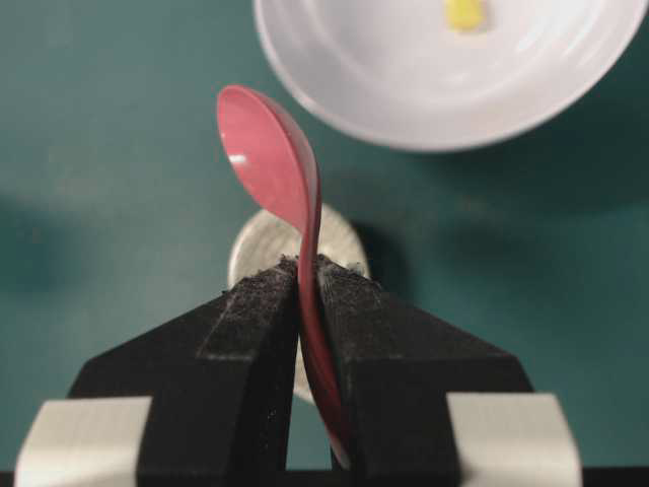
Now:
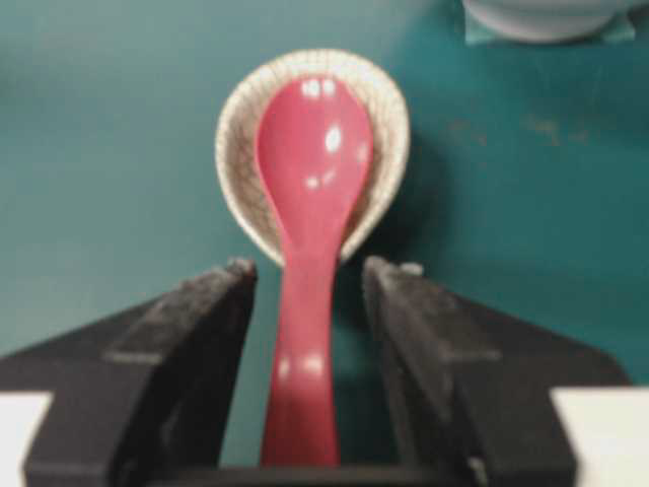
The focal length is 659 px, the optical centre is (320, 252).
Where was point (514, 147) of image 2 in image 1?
[453, 232]
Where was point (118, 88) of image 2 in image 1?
[138, 224]
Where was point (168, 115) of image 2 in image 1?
[185, 245]
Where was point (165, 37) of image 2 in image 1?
[157, 161]
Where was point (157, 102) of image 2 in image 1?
[172, 234]
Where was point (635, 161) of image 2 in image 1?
[546, 230]
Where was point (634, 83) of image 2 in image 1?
[542, 146]
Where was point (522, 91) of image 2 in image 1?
[453, 171]
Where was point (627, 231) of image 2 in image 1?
[542, 298]
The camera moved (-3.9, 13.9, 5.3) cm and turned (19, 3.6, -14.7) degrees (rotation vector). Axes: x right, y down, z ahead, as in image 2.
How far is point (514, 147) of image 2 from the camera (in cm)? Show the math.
Match in image 1: (453, 232)
Lens distortion: small
Without the rotation = (453, 232) rotated by (-19, -3.6, 14.7) degrees = (388, 485)
Parallax in y = 485 - 147 = 338 px
Pixels from centre = 485 - 252 = 233 px
Depth = (focal length * move down - pixels from centre * move ahead) / parallax = (659 * 13.9 - 233 * 5.3) / 338 = (9160.1 - 1234.9) / 338 = 7925.2 / 338 = 23.4 cm
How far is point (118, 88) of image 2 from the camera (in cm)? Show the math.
Match in image 1: (138, 224)
Lens distortion: small
Without the rotation = (138, 224) rotated by (-19, -3.6, 14.7) degrees = (71, 393)
Parallax in y = 393 - 88 = 305 px
Pixels from centre = 393 - 252 = 141 px
Depth = (focal length * move down - pixels from centre * move ahead) / parallax = (659 * 13.9 - 141 * 5.3) / 305 = (9160.1 - 747.3) / 305 = 8412.8 / 305 = 27.6 cm
